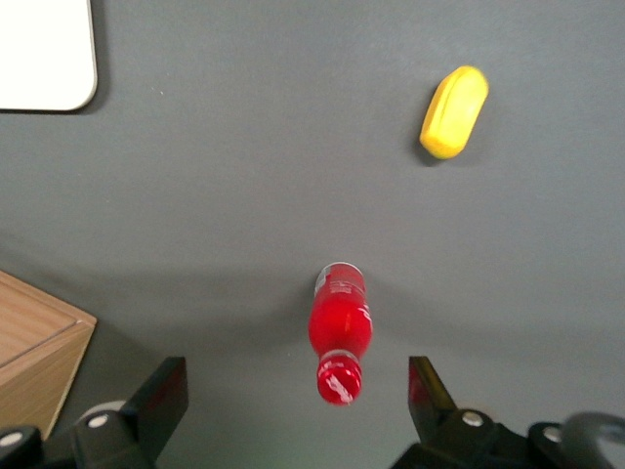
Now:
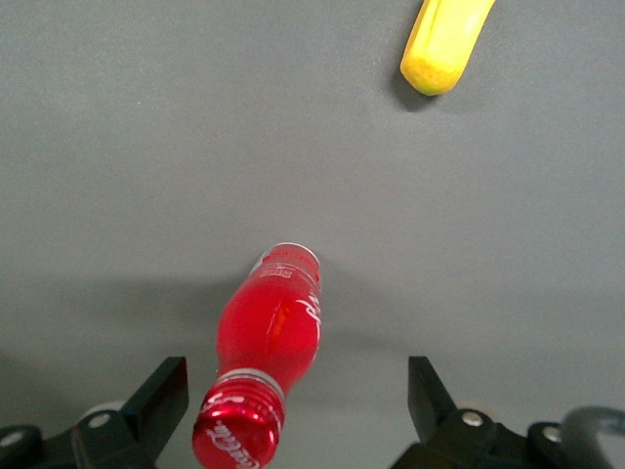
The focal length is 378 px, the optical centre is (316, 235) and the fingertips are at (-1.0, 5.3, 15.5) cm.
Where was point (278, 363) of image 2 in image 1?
[353, 346]
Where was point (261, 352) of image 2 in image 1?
[343, 340]
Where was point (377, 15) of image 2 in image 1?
[401, 100]
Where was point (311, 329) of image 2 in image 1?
[367, 325]
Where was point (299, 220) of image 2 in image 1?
[347, 246]
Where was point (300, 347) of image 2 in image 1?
[363, 336]
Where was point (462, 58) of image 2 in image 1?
[464, 137]
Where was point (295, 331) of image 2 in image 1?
[359, 327]
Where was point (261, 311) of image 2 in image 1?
[338, 316]
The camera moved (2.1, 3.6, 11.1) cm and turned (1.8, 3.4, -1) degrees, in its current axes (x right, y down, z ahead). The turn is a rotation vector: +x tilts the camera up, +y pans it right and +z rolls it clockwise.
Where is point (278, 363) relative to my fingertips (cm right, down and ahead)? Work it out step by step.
Same point in image 1: (353, 346)
Lens distortion: small
Without the rotation = (353, 346) rotated by (-1.8, -3.4, 1) degrees = (329, 359)
Disparity in x = 329 - 278 = 51 px
Pixels from centre = 329 - 316 = 13 px
Depth = (focal length × move right - pixels from centre × move ahead) / disparity = (378 × 2.1 - 13 × 11.1) / 51 = (793.8 - 144.3) / 51 = 649.5 / 51 = 12.7 cm
Right of the camera = (x - centre x) × depth / focal length = (278 - 316) × 12.7 / 378 = -1.3 cm
Down from the camera = (y - centre y) × depth / focal length = (363 - 235) × 12.7 / 378 = 4.3 cm
From the fingertips = (right, down, depth) - fingertips = (-1.3, 4.3, 12.7) - (-1.0, 5.3, 15.5) = (-0.3, -1.0, -2.8) cm
Between the fingers? maybe
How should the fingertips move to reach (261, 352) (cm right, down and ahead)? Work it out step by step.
Same point in image 1: (343, 340)
Lens distortion: small
Without the rotation = (343, 340) rotated by (-1.8, -3.4, 1) degrees = (319, 353)
Disparity in x = 319 - 261 = 58 px
Pixels from centre = 319 - 316 = 3 px
Depth = (focal length × move right - pixels from centre × move ahead) / disparity = (378 × 2.1 - 3 × 11.1) / 58 = (793.8 - 33.3) / 58 = 760.5 / 58 = 13.1 cm
Right of the camera = (x - centre x) × depth / focal length = (261 - 316) × 13.1 / 378 = -1.9 cm
Down from the camera = (y - centre y) × depth / focal length = (352 - 235) × 13.1 / 378 = 4.1 cm
From the fingertips = (right, down, depth) - fingertips = (-1.9, 4.1, 13.1) - (-1.0, 5.3, 15.5) = (-0.9, -1.2, -2.4) cm
Between the fingers? maybe
